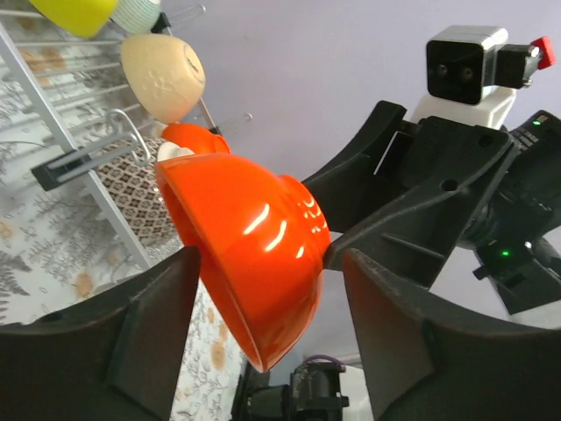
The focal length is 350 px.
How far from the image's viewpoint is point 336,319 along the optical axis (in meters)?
0.790

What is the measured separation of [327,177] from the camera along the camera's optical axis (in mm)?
219

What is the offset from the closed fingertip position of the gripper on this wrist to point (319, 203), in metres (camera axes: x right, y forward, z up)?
(0.031, 0.075, 0.025)

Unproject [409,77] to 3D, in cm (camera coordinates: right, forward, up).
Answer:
(21.8, 54.7, 21.8)

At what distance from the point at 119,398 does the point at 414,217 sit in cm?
16.4

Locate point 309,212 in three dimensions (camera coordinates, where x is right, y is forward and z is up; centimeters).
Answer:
(1.7, 16.1, 0.0)

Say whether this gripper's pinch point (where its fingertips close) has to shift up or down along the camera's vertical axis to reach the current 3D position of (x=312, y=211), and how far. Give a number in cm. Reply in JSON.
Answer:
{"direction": "up", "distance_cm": 1.9}

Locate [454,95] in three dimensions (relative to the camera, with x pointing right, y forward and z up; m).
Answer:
(0.120, 0.227, 0.079)

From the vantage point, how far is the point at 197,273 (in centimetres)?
14.6

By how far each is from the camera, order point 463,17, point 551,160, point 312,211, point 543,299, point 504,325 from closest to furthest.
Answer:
point 504,325
point 312,211
point 551,160
point 543,299
point 463,17

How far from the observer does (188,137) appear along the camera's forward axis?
413mm

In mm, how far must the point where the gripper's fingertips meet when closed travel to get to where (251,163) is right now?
42

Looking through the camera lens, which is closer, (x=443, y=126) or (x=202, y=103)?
(x=443, y=126)

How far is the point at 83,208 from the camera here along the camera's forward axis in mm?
331

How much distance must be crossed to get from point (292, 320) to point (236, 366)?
430mm

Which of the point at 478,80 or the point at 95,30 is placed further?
the point at 95,30

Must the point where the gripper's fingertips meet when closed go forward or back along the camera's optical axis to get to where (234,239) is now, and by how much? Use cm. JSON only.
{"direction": "back", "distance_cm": 2.5}

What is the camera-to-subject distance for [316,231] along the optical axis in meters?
0.160

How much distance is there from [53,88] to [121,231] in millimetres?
179

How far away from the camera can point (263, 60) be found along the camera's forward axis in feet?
1.826

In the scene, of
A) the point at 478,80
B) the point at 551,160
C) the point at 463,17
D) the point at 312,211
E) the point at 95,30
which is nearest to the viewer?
the point at 312,211

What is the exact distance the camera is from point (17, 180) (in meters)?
0.275

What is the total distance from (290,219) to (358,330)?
0.051 metres

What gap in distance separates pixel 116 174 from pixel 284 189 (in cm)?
20.2

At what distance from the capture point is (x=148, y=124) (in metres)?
0.484

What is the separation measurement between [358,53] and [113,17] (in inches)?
13.88
